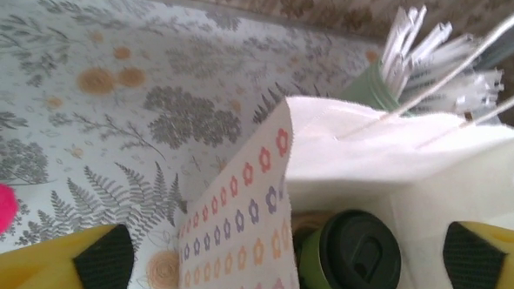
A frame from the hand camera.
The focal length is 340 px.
**Question:** Would nudging the round black lid a little to the right in the camera's view make the gap between the round black lid and the gripper smaller or larger?
**Answer:** larger

**Question:** I want a half-size crop that excludes the round black lid. Which half do I discard, left or right?
**Answer:** right

**Question:** Suppose the lens faces south horizontally: is the paper bag at (480, 174) more to the east or west of the image centre?
**Answer:** west

